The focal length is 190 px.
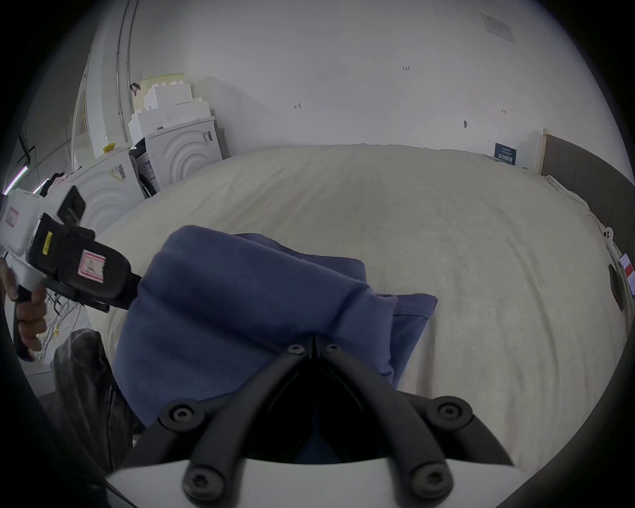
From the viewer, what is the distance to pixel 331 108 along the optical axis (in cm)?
85.3

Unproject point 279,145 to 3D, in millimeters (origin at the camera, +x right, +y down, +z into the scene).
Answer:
(-252, -717, 1085)

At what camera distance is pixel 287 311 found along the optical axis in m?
0.119

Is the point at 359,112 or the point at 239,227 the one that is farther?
the point at 359,112

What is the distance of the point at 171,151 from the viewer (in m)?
0.737

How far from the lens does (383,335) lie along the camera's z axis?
108 millimetres

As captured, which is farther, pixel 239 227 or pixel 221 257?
pixel 239 227

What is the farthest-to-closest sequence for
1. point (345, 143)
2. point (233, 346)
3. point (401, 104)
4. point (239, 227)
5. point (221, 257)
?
point (345, 143)
point (401, 104)
point (239, 227)
point (221, 257)
point (233, 346)

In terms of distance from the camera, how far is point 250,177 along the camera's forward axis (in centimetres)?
46.0

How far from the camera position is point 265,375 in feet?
0.207

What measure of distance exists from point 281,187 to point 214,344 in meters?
0.310

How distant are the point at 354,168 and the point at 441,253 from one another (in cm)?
32.2

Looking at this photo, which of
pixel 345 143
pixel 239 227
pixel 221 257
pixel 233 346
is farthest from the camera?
pixel 345 143

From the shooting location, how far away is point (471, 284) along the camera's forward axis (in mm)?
137

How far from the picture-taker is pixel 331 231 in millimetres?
221

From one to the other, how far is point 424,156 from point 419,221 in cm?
50.7

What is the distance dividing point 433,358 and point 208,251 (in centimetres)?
18.6

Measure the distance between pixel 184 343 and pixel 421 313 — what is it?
0.595ft

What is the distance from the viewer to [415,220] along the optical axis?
22.1 centimetres

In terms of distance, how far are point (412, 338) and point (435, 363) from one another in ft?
0.083

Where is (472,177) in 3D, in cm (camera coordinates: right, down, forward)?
(40.8, -20.3, 35.8)

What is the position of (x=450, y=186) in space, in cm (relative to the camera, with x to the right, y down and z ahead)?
(27.3, -14.1, 30.9)
